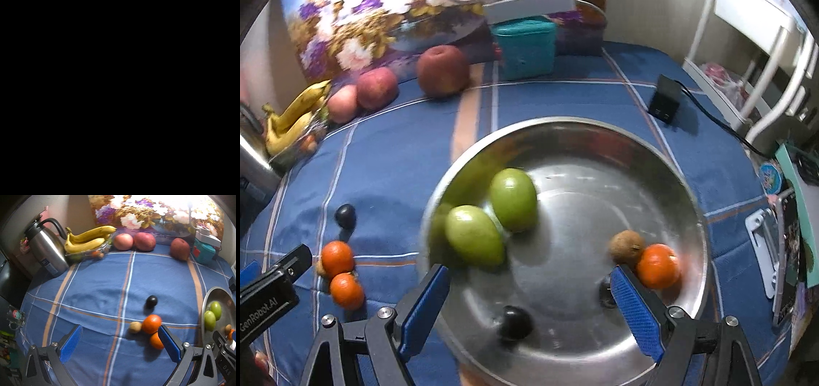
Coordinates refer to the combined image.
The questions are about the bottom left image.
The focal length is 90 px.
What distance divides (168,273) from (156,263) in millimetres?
49

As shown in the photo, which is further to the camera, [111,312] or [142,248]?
[142,248]

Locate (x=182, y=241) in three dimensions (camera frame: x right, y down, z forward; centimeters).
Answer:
(20.2, -18.4, 19.3)

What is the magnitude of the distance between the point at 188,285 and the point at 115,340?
0.746 feet

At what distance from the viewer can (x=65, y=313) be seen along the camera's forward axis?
22.0 cm

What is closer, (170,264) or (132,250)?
(170,264)

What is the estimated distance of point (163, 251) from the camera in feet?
0.861

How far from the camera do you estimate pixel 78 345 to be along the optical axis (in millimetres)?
177

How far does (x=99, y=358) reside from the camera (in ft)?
0.522

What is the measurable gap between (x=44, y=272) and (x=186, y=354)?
1.948ft

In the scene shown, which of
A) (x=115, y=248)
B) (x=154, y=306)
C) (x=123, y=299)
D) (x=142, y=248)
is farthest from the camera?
(x=115, y=248)

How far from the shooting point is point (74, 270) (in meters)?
0.296

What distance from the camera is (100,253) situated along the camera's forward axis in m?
0.273

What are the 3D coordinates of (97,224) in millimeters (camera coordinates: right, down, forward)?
(-87, -300, 269)

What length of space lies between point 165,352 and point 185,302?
0.124 meters

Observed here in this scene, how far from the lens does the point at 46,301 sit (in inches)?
10.15

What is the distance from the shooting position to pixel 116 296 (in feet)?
0.708
